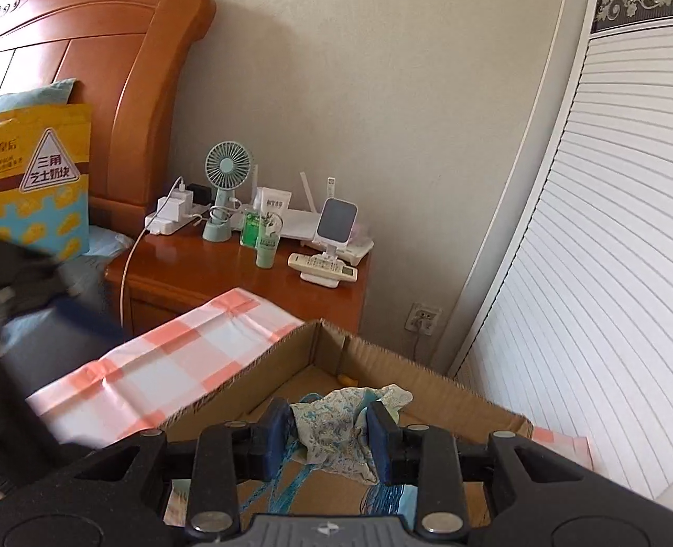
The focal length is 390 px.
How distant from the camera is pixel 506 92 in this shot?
0.791m

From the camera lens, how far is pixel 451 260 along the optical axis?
0.997 metres

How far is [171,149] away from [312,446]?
3.285ft

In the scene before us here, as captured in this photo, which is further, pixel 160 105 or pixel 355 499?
pixel 160 105

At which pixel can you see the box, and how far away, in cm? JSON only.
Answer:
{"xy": [446, 384], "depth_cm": 36.8}

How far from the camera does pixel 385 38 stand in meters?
0.782

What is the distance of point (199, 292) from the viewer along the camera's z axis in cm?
63.6

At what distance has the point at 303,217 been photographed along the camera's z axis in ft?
2.978

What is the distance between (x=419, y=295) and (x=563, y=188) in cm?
49.4

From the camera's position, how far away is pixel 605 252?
518 mm

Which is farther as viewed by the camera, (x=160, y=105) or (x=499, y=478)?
(x=160, y=105)

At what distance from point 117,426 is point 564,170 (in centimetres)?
88.5

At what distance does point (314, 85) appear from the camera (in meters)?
0.850

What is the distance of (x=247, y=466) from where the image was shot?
8.6 centimetres

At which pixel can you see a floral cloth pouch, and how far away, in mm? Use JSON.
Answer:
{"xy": [336, 431], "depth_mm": 129}

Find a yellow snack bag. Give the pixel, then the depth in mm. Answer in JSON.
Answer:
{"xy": [32, 179], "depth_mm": 531}

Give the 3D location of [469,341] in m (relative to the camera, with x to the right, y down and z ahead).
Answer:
(0.367, 0.179, 1.018)

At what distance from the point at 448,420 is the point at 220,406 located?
23.2cm

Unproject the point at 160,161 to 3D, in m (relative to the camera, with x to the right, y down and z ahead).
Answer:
(-0.399, -0.265, 0.807)

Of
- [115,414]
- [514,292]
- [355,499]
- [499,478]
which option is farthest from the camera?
[514,292]
